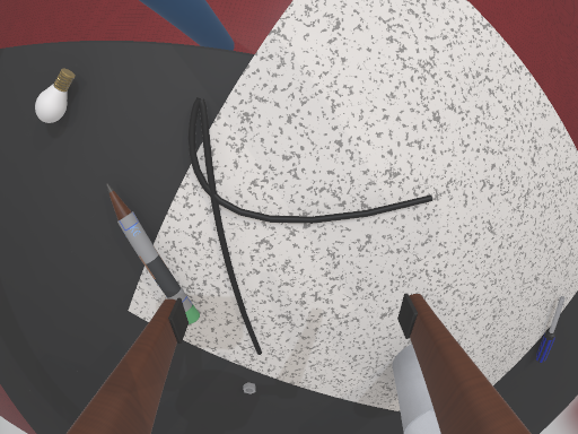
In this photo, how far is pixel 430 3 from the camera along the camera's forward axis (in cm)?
15.9

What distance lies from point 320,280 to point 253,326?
0.077m

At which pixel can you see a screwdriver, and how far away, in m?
(549, 335), 0.283 m

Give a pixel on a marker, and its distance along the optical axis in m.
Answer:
(150, 255), 0.210 m

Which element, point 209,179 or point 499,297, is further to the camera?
point 499,297

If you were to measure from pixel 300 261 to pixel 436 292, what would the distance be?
139 mm

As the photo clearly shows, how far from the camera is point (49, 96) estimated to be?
5.99 inches

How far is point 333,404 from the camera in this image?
1.018 ft

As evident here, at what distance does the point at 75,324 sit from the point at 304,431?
1.093 ft

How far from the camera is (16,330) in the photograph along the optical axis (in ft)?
0.879

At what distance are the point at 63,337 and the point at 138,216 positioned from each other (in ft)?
0.745

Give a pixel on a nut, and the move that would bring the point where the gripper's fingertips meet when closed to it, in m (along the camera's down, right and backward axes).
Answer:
(250, 388), offset (0.147, -0.045, -0.158)

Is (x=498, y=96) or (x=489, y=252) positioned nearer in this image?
(x=498, y=96)

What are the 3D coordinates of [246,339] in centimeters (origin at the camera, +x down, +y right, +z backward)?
(11.7, -4.1, -26.0)

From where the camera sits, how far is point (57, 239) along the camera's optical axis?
219 mm

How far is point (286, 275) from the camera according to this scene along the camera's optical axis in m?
0.235

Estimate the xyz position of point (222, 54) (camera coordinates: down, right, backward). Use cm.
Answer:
(-11.1, -4.5, -17.5)

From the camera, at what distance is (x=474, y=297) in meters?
0.256

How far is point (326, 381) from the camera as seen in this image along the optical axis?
11.33 inches

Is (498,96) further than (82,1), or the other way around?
(82,1)

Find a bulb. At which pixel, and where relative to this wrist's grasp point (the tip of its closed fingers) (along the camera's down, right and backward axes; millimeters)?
[54,98], offset (-131, -178, -31)
